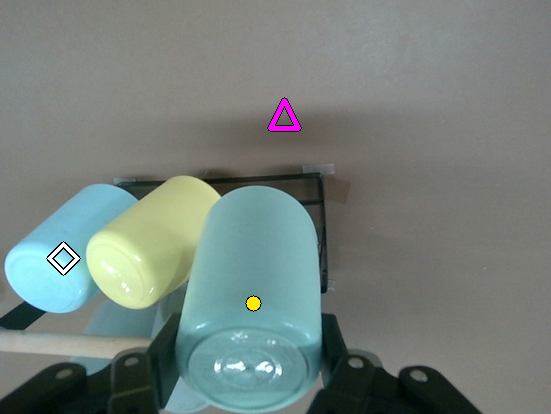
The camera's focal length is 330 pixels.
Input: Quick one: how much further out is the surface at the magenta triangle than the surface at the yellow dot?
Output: 19.4cm.
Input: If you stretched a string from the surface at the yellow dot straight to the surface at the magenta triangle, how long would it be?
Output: 22.9cm.
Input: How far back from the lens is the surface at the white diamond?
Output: 21.9cm.
